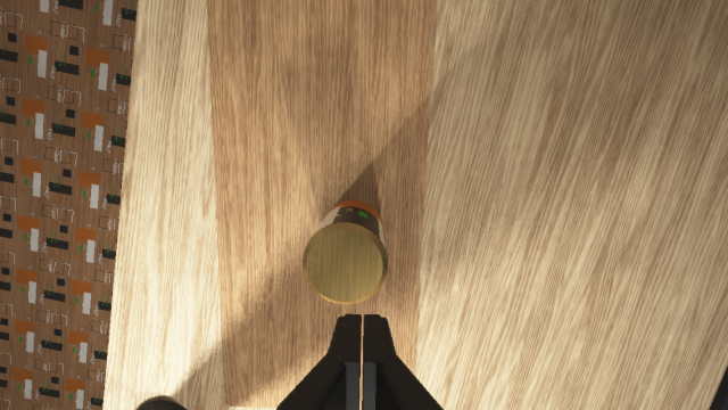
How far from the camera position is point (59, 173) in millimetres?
1015

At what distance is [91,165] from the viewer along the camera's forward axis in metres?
1.008

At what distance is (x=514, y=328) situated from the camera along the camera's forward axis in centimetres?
39.7

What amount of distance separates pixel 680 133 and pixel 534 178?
155mm

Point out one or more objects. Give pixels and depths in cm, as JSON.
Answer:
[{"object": "can", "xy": [347, 254], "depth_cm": 25.8}]

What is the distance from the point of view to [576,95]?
35.3cm

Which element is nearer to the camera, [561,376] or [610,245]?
[610,245]

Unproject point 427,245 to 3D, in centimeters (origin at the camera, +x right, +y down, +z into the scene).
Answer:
(7.1, 4.5, 38.3)

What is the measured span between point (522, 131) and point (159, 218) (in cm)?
40.9

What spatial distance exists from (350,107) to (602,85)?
0.260m

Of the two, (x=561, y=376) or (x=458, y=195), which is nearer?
(x=458, y=195)

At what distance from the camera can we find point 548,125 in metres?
0.358

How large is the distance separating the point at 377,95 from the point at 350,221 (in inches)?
6.25

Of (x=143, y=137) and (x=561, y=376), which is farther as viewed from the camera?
(x=561, y=376)

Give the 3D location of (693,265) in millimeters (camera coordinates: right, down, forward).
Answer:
(367, 68, 380)

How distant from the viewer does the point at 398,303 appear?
393mm

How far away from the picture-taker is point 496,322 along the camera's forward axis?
0.396m

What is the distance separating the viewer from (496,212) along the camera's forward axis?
14.75 inches
